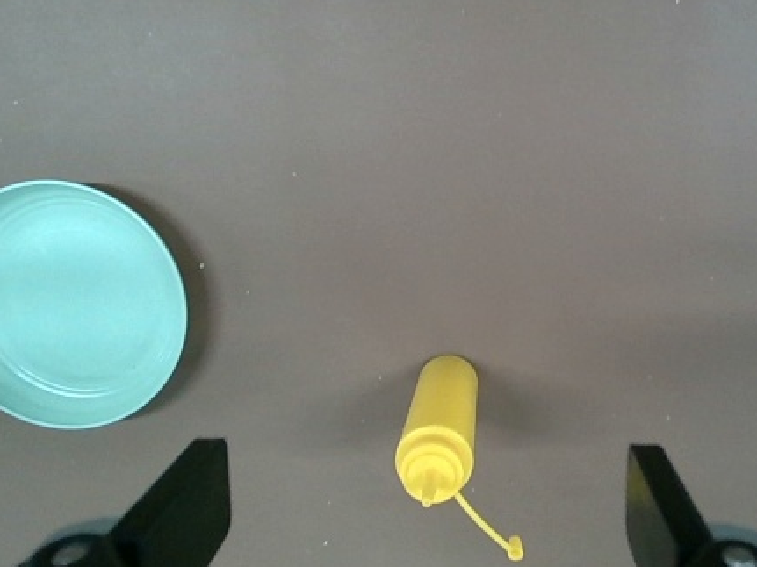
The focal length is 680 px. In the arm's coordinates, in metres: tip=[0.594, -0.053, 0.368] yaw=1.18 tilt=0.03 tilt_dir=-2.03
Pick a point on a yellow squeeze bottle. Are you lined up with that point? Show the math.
Yellow squeeze bottle: at (436, 441)
Going straight down, the gripper lands at: (472, 234)
Gap right in the picture ≈ -0.019 m
Gap up in the picture ≈ -0.105 m
Picture right, in the arm's axes = (cos(yaw), sin(yaw)) = (cos(1.18), sin(1.18)) = (0.381, 0.925)
Picture up, in the arm's axes = (-sin(yaw), cos(yaw)) = (-0.925, 0.381)
Move = gap right · picture right + gap up · picture up = -0.019 · (0.381, 0.925) + (-0.105) · (-0.925, 0.381) = (0.090, -0.058) m
Goal = tip + move = (0.594, -0.053) + (0.090, -0.058) = (0.684, -0.111) m
Distance to move = √(0.090² + (-0.058)²) = 0.107 m
Lined up (within 0.02 m)? 0.107 ≥ 0.02, so no
